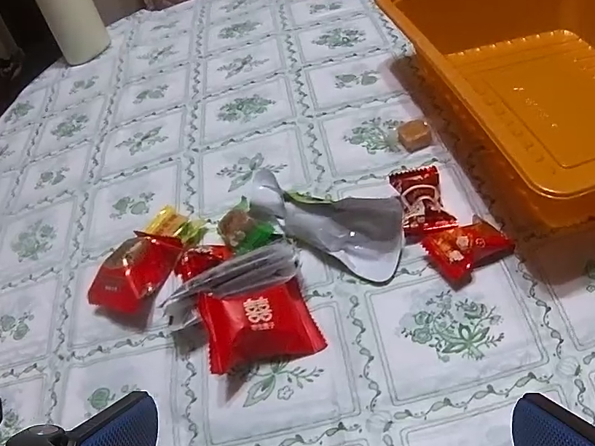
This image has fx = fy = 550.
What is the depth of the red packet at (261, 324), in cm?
31.2
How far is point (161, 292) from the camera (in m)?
0.35
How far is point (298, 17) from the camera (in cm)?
56.3
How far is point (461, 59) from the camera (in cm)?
44.5
